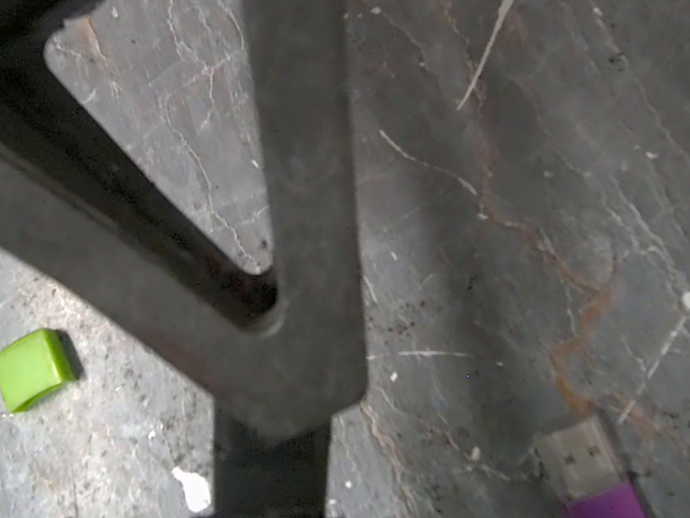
which is deeper the point at (293, 301) or the point at (48, 491)
Answer: the point at (48, 491)
Any idea how far the point at (48, 491) is from the point at (372, 124)? A rough figure will do. Say it as you would aloud.
Answer: fourteen centimetres
The point at (626, 333) closer than 10 centimetres to the lens?
Answer: no
How far is the point at (671, 242) from me, looking through this camera? A rough figure will do. Say it as you would aloud.
Answer: seventeen centimetres
